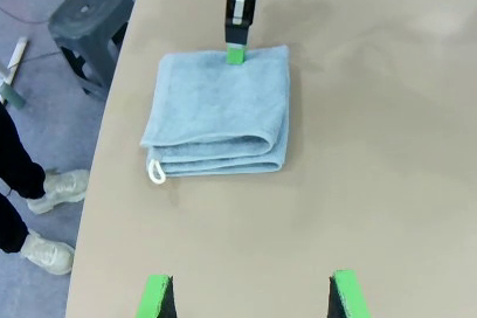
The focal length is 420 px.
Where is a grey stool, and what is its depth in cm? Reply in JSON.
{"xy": [88, 25], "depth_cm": 130.7}
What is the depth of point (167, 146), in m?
0.522
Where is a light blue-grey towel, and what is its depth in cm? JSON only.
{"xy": [221, 113], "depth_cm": 52.8}
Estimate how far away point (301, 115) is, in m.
0.520
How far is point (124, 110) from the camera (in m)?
0.567
